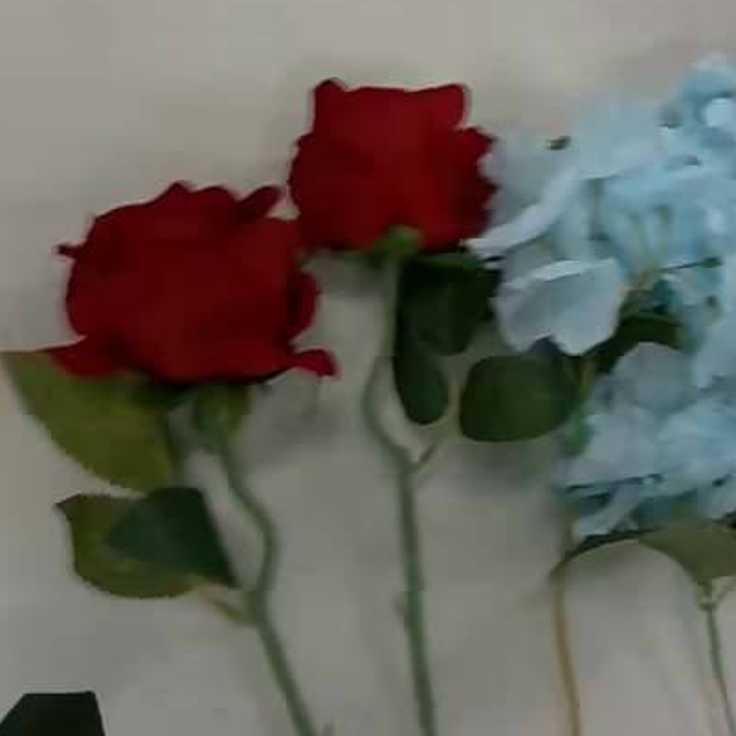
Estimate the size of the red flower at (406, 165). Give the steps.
True size ≈ 7.1 cm
Edges: (292, 165), (478, 165)
Size in pixels = 478 − 292 = 186 px
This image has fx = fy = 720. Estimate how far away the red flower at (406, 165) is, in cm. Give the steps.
Distance = focal length × true size / size in pixels = 720 × 7.1 / 186 = 27.5 cm
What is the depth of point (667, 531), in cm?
29.5
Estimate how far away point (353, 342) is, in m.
0.307
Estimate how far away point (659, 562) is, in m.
0.360
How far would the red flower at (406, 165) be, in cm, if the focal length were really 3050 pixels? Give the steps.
Distance = focal length × true size / size in pixels = 3050 × 7.1 / 186 = 116.4 cm
